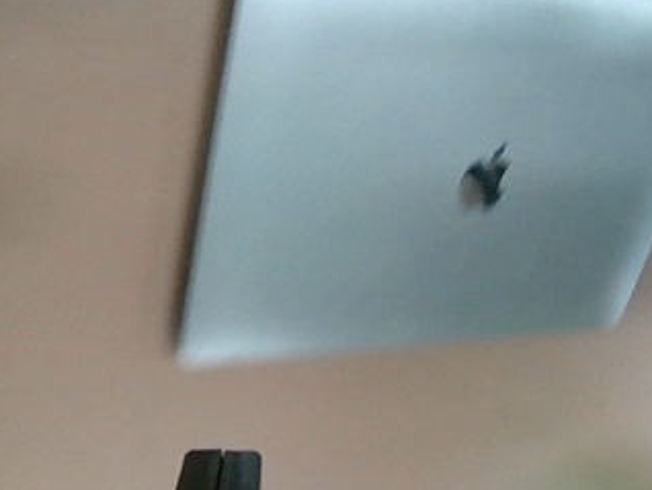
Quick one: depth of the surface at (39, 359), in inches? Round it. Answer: approximately 15 inches
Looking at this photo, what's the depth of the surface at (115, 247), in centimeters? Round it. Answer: approximately 36 centimeters
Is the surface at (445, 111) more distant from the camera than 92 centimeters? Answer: no
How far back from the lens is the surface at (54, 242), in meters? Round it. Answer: approximately 0.35 meters
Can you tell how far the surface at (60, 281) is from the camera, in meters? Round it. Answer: approximately 0.36 meters
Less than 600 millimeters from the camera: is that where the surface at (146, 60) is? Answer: yes
